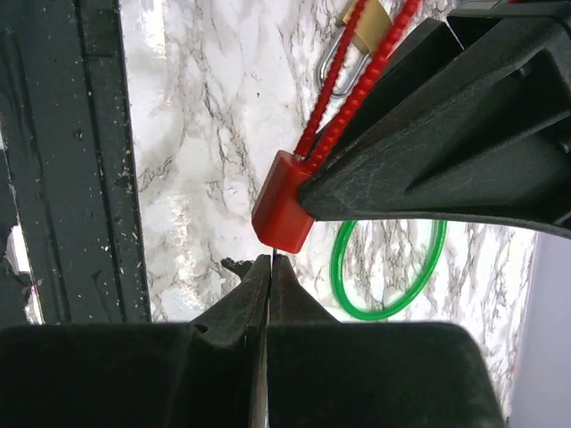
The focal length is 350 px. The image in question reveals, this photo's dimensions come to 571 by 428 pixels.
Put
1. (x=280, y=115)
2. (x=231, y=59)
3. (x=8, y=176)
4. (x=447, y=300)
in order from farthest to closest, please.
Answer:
(x=447, y=300)
(x=280, y=115)
(x=231, y=59)
(x=8, y=176)

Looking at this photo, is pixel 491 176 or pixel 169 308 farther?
pixel 169 308

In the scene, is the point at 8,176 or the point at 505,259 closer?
the point at 8,176

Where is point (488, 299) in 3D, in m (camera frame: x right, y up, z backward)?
(0.366, -0.152, -0.633)

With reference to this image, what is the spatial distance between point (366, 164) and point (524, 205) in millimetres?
59

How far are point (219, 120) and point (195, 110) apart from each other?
0.024m

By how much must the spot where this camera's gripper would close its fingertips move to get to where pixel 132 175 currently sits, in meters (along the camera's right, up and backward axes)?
(-0.131, 0.056, -0.158)

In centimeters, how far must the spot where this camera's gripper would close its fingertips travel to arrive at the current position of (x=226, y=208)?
21.1

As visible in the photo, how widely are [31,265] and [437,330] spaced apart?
0.330 m

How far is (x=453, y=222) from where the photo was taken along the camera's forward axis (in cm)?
53.8

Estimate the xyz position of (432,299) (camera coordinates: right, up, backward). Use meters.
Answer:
(0.227, -0.131, -0.549)

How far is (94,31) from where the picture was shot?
275 millimetres

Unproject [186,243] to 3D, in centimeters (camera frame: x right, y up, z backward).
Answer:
(-9.7, -2.7, -33.8)

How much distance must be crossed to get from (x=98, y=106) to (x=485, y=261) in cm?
61.6

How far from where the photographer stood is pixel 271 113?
354mm

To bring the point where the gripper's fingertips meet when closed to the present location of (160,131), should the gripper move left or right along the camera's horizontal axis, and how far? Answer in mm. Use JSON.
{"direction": "left", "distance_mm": 106}

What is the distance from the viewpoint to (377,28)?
1.232 ft

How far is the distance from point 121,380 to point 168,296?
33.0 cm

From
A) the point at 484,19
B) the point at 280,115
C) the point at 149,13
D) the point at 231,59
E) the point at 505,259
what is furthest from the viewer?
the point at 505,259

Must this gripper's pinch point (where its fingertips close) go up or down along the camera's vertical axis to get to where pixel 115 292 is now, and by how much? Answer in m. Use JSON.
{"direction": "down", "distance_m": 0.051}

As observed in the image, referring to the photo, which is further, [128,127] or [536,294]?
[536,294]

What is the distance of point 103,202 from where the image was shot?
0.300 metres

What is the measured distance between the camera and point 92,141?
28.4cm

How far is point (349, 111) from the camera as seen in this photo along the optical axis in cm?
11.3

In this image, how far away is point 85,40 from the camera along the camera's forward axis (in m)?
0.274

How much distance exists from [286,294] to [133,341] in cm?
6.6

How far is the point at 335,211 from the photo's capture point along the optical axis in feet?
0.402
